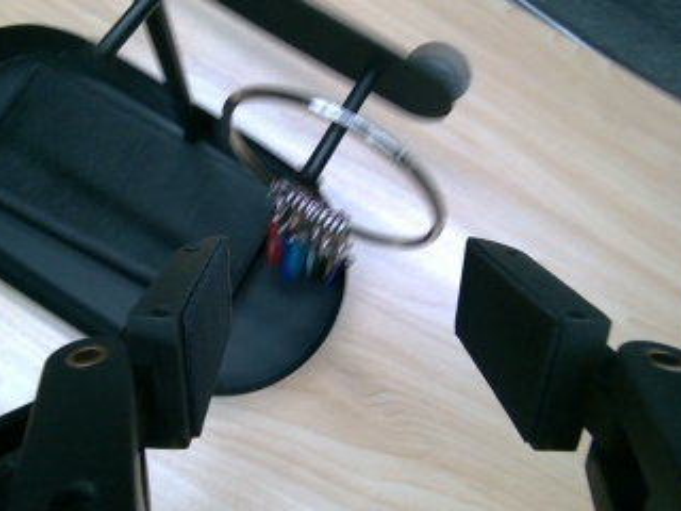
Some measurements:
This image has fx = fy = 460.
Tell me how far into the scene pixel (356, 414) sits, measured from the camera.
Around 0.302 metres.
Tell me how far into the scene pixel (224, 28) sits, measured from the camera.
Around 0.329 metres.
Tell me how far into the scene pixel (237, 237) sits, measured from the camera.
Around 0.307 metres.
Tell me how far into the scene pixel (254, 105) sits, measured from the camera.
Around 0.325 metres.
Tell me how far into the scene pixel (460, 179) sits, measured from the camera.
Around 0.341 metres.
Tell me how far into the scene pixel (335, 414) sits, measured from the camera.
Around 0.300 metres.
